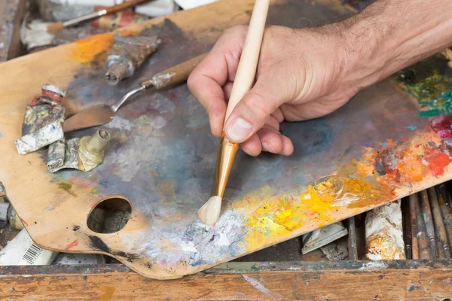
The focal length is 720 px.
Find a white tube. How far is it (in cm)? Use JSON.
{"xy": [384, 233], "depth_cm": 61.8}
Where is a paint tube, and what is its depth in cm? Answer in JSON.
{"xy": [42, 120], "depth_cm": 62.5}
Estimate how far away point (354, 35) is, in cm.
62.5
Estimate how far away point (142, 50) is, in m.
0.70
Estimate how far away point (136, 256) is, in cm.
55.1
